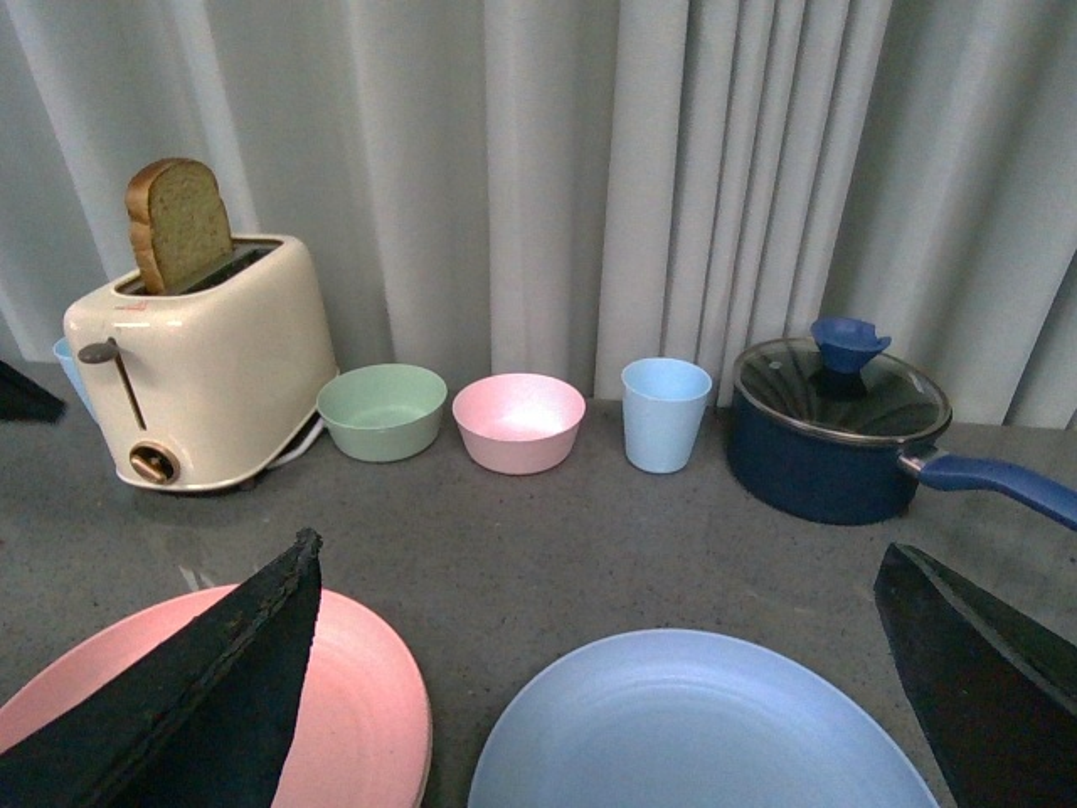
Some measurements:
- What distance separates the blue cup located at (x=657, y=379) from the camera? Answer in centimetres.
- It's roughly 59.7 cm from the lens.
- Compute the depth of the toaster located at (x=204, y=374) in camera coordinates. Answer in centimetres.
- Around 48.7 cm.
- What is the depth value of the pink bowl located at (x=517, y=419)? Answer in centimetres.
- The pink bowl located at (x=517, y=419) sits about 63.3 cm away.
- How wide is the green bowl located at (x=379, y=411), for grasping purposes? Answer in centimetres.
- Close to 10.8 cm.
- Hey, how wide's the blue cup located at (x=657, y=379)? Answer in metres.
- Around 0.063 m across.
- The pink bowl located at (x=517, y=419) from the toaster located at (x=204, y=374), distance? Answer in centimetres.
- Around 27.0 cm.
